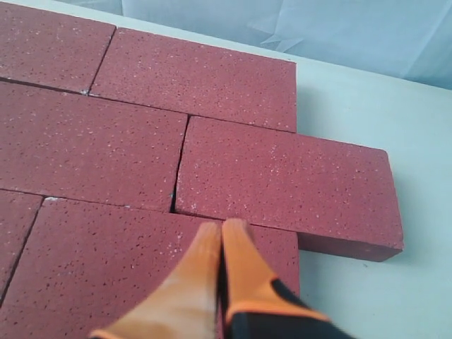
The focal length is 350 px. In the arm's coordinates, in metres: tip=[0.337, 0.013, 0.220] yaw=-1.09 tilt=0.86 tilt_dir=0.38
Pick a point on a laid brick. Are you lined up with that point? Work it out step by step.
Laid brick: at (156, 70)
Where the gripper would land, going straight down: (191, 305)
Error right in the image ≈ -0.055 m
Error up in the image ≈ 0.256 m
Image right, in the arm's axes = (cos(yaw), sin(yaw)) = (cos(-1.09), sin(-1.09)) = (0.462, -0.887)
Image up, in the arm's axes = (-sin(yaw), cos(yaw)) = (0.887, 0.462)
Move = error right × image right + error up × image up = -0.055 × (0.462, -0.887) + 0.256 × (0.887, 0.462) = (0.202, 0.167) m
New position = tip + move = (0.337, 0.013) + (0.202, 0.167) = (0.539, 0.180) m
Length of the move = √(0.202² + 0.167²) = 0.262 m
Lined up (within 0.02 m)? 0.262 ≥ 0.02, so no
